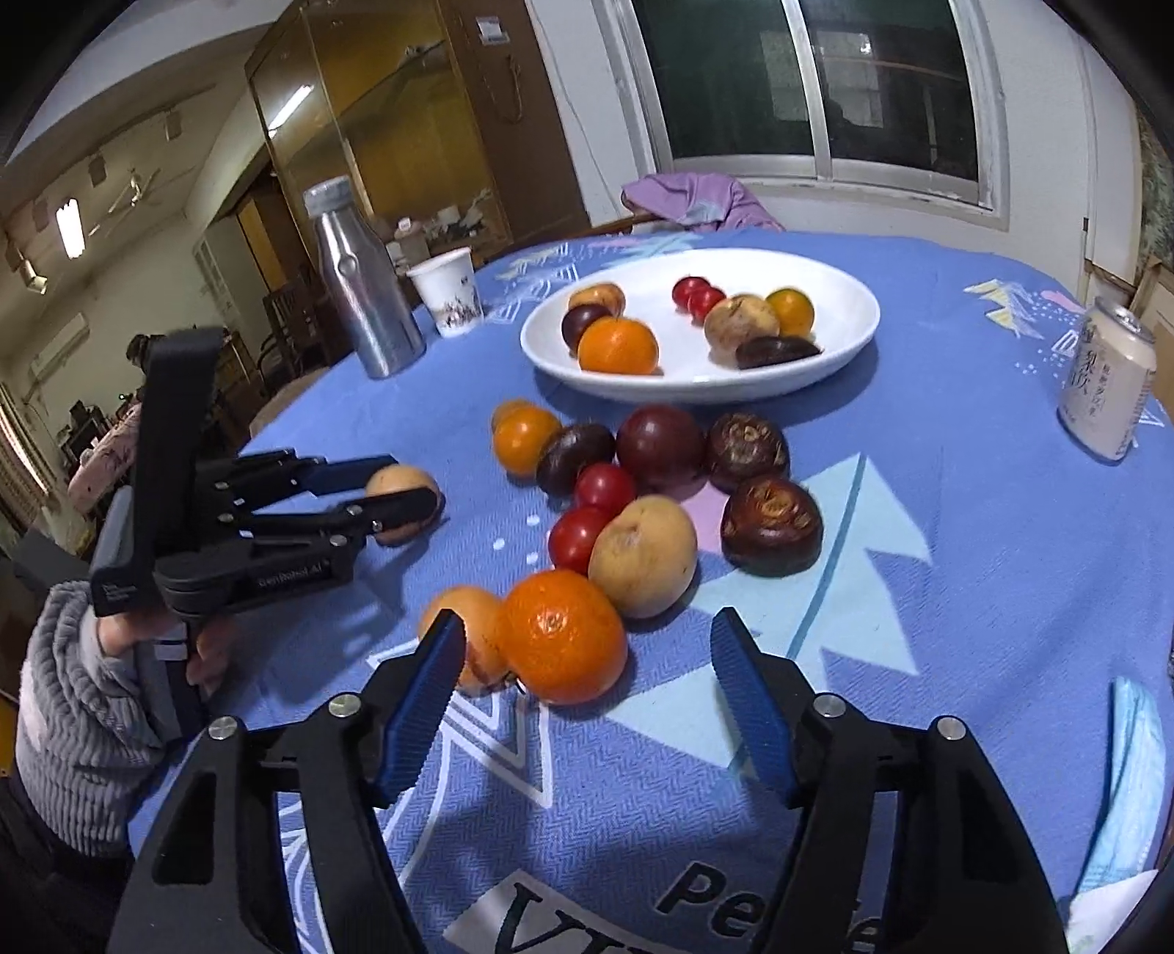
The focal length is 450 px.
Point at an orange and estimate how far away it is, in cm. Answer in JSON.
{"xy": [560, 634], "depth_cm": 12.9}
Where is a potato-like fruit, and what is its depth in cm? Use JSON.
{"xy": [646, 555], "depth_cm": 14.6}
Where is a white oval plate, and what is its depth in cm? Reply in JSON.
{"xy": [845, 306], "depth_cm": 26.8}
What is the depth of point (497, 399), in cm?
31.8
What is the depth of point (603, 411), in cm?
27.2
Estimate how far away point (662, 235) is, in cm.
55.2
